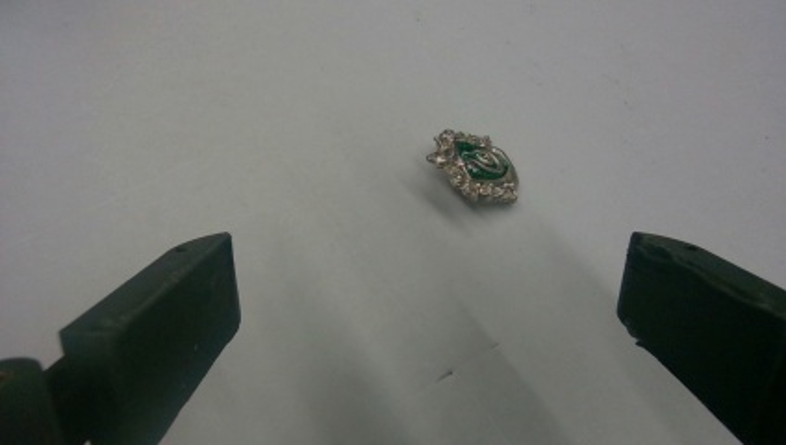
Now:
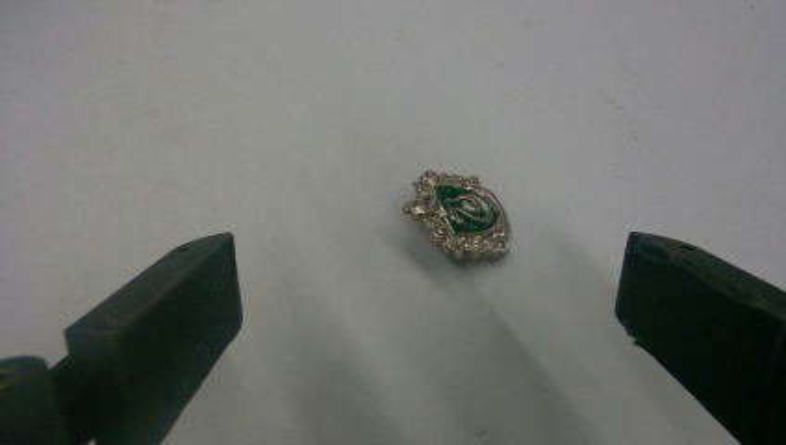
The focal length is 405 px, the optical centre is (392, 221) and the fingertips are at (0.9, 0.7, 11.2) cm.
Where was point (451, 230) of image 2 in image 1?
[468, 177]
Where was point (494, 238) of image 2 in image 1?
[504, 186]
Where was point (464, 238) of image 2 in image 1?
[479, 184]
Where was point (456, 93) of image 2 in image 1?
[469, 68]
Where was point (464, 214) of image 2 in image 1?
[479, 165]
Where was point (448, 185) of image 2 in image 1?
[464, 141]
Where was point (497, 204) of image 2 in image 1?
[507, 160]
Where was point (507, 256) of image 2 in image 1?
[515, 203]
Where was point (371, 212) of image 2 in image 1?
[395, 166]
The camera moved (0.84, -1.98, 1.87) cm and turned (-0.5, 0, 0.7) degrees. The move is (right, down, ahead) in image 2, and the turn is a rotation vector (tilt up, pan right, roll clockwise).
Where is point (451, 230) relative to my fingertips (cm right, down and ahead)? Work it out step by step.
Match in image 1: (468, 177)
Lens distortion: small
Corrected for the turn = (468, 177) rotated by (0.5, 0, -0.7) degrees = (468, 172)
Shift in y = 172 - 230 = -58 px
Pixels from centre = 172 - 221 = -49 px
Depth = (focal length * move down - pixels from centre * move ahead) / shift = (405 * (-1.98) - (-49) * 1.87) / (-58) = (-801.9 - (-91.63)) / (-58) = -710.27 / (-58) = 12.2 cm
Right of the camera = (x - centre x) * depth / focal length = (451 - 392) * 12.2 / 405 = 1.8 cm
Down from the camera = (y - centre y) * depth / focal length = (230 - 221) * 12.2 / 405 = 0.3 cm
From the fingertips = (right, down, depth) - fingertips = (1.8, 0.3, 12.2) - (0.9, 0.7, 11.2) = (0.9, -0.4, 1.0) cm
Between the fingers? maybe
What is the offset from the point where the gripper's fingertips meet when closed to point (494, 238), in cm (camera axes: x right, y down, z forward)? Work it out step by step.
Match in image 1: (504, 186)
Lens distortion: small
Corrected for the turn = (504, 186) rotated by (0.5, 0, -0.7) degrees = (504, 181)
Shift in y = 181 - 238 = -57 px
Pixels from centre = 181 - 221 = -40 px
Depth = (focal length * move down - pixels from centre * move ahead) / shift = (405 * (-1.98) - (-40) * 1.87) / (-57) = (-801.9 - (-74.8)) / (-57) = -727.1 / (-57) = 12.8 cm
Right of the camera = (x - centre x) * depth / focal length = (494 - 392) * 12.8 / 405 = 3.2 cm
Down from the camera = (y - centre y) * depth / focal length = (238 - 221) * 12.8 / 405 = 0.5 cm
From the fingertips = (right, down, depth) - fingertips = (3.2, 0.5, 12.8) - (0.9, 0.7, 11.2) = (2.3, -0.2, 1.6) cm
Between the fingers? no
